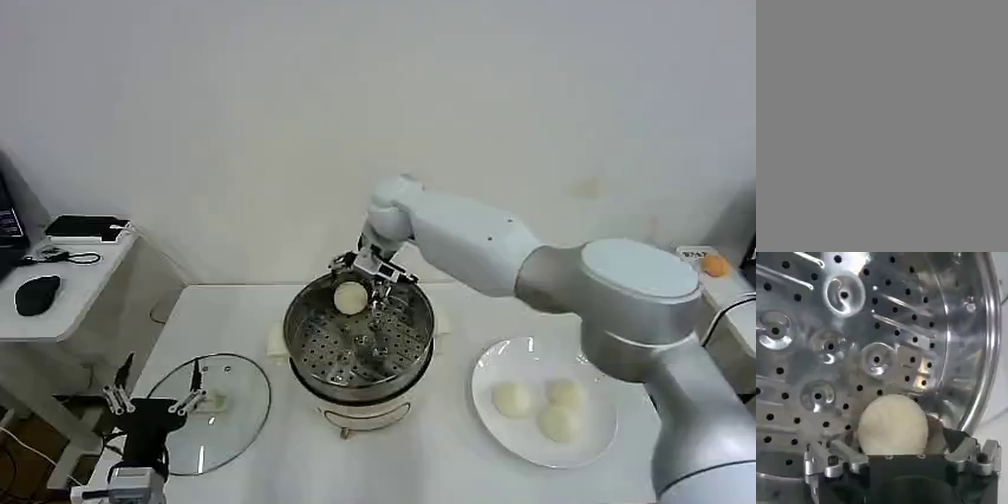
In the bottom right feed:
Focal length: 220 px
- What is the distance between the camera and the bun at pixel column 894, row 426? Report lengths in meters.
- 0.22 meters
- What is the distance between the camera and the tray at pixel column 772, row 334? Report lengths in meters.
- 0.20 meters
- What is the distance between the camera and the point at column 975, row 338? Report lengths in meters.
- 0.22 meters
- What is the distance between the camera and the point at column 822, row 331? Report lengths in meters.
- 0.22 meters
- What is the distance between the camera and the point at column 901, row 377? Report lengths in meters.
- 0.26 meters
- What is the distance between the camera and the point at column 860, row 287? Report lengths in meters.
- 0.22 meters
